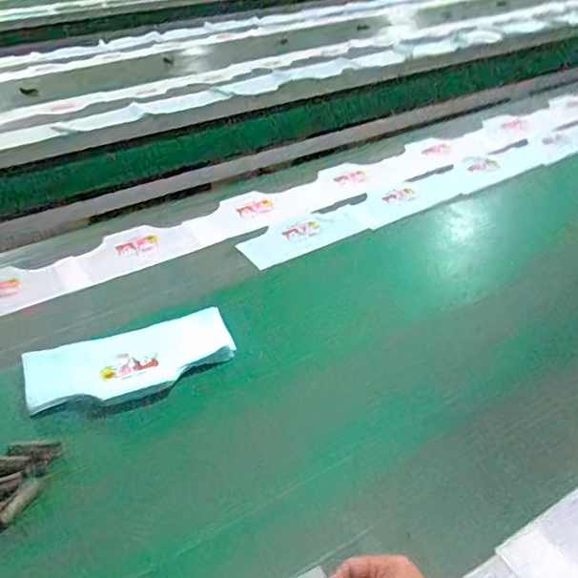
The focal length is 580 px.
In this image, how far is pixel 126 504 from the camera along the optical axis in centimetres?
70.6

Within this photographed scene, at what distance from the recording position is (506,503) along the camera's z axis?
0.689 m

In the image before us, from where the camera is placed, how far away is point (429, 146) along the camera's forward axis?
1442mm

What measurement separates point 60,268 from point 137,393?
1.421ft

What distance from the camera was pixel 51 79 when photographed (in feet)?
7.477

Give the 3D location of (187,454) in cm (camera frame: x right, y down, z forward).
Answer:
(-13.2, 21.5, 74.7)

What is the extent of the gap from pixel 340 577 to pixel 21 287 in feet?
2.662

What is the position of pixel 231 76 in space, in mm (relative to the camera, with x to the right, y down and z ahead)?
(-225, -829, 2246)

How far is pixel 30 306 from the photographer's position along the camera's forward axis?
1.009 m

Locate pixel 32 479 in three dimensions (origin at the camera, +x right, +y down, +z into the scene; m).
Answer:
(-0.312, 0.232, 0.701)

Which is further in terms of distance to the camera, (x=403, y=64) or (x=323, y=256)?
(x=403, y=64)

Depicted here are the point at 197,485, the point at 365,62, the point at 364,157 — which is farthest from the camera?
the point at 365,62

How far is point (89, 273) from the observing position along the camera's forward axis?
1089 mm

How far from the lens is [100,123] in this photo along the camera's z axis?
1.823m

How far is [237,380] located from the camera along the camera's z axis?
810 mm

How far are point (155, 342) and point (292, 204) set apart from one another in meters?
0.528

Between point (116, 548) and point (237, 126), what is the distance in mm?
1257

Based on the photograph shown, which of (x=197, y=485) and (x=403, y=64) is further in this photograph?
(x=403, y=64)

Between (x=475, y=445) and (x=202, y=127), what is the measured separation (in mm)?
1269

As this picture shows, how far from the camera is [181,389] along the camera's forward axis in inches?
31.60

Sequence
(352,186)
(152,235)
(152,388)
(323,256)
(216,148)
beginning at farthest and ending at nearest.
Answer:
(216,148) > (352,186) > (152,235) > (323,256) > (152,388)

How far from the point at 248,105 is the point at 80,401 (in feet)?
4.714

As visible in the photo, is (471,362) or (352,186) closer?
(471,362)
